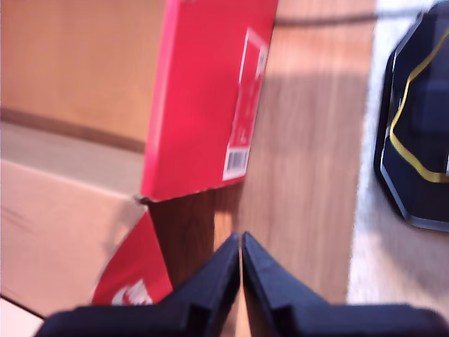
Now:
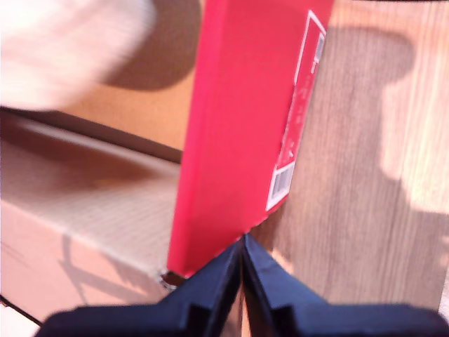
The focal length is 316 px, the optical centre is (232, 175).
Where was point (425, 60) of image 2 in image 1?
[328, 63]
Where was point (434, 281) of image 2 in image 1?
[345, 230]
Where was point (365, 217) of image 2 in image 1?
[293, 184]
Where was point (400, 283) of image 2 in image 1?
[321, 234]
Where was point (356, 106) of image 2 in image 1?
[283, 98]
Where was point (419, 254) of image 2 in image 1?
[333, 209]
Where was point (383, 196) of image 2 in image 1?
[305, 166]
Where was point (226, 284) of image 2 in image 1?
on the gripper
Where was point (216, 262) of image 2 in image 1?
on the gripper
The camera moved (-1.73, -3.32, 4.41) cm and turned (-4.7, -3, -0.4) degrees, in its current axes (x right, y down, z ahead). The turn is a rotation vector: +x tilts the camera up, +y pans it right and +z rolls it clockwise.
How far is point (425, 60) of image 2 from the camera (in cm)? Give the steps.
Same point in image 1: (328, 63)
Lens distortion: small
Corrected for the turn = (328, 63) rotated by (4.7, 3, 0.4) degrees = (351, 31)
Shift in x = 351 − 425 = -74 px
Pixels from centre = 351 − 232 = 119 px
Depth = (focal length × move right − pixels from centre × move ahead) ÷ shift = (316 × (-1.73) − 119 × 4.41) ÷ (-74) = (-546.68 − 524.79) ÷ (-74) = -1071.47 ÷ (-74) = 14.5 cm
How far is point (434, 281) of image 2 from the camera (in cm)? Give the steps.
Same point in image 1: (345, 230)
Lens distortion: small
Corrected for the turn = (345, 230) rotated by (4.7, 3, 0.4) degrees = (362, 205)
Shift in y = 205 − 281 = -76 px
Pixels from centre = 205 − 175 = 30 px
Depth = (focal length × move down − pixels from centre × move ahead) ÷ shift = (316 × (-3.32) − 30 × 4.41) ÷ (-76) = (-1049.12 − 132.3) ÷ (-76) = -1181.42 ÷ (-76) = 15.5 cm
